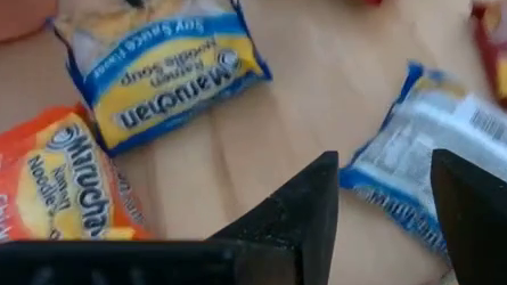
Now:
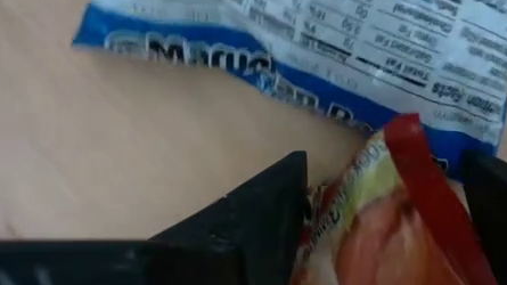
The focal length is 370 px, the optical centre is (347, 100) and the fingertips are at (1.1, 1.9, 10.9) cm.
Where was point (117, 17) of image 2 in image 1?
[367, 176]
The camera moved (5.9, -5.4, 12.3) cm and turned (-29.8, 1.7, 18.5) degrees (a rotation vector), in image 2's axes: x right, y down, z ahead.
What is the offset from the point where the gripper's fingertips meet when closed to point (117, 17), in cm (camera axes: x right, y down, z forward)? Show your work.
Same point in image 1: (367, 176)
Lens distortion: small
Without the rotation = (367, 176) rotated by (29.8, -1.7, -18.5) degrees = (348, -27)
Disparity in x = 348 − 117 = 231 px
Pixels from centre = 348 − 347 = 1 px
Depth = (focal length × move right − pixels from centre × move ahead) / disparity = (370 × 5.9 − 1 × 12.3) / 231 = (2183 − 12.3) / 231 = 2170.7 / 231 = 9.4 cm
Right of the camera = (x − centre x) × depth / focal length = (117 − 347) × 9.4 / 370 = -5.8 cm
Down from the camera = (y − centre y) × depth / focal length = (17 − 100) × 9.4 / 370 = -2.1 cm
Offset = (right, down, depth) − fingertips = (-5.8, -2.1, 9.4) − (1.1, 1.9, 10.9) = (-6.9, -4.0, -1.5) cm
Between the fingers? no
